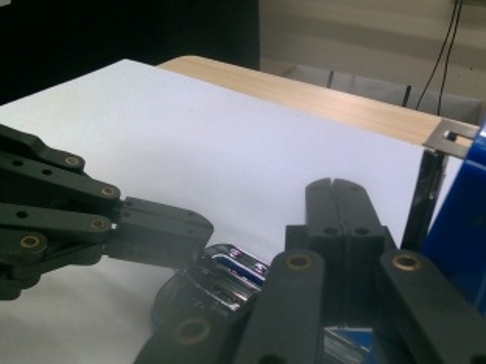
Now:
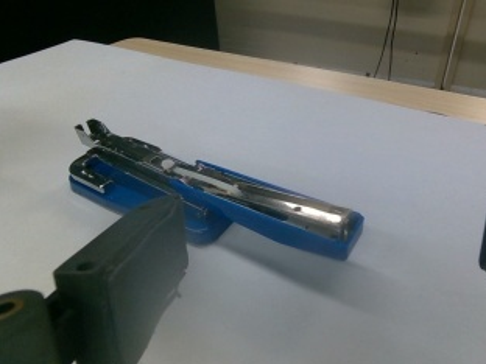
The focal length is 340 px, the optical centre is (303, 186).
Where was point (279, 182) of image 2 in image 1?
hidden
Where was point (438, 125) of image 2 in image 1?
out of view
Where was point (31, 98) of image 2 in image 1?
[83, 148]
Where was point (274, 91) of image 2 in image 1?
[393, 156]
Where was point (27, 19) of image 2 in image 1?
[69, 26]
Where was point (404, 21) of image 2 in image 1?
[463, 34]
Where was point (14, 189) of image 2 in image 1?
[71, 320]
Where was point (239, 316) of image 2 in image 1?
out of view
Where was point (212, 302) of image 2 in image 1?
out of view
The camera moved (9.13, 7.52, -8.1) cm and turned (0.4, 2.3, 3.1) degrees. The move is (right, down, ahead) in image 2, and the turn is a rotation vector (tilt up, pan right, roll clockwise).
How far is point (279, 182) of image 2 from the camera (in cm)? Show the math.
Same point in image 1: hidden, so can't triangulate
Estimated depth ≈ 24.5 cm
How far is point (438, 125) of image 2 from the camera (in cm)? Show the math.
Same point in image 1: out of view, so can't triangulate
Estimated depth ≈ 29.9 cm
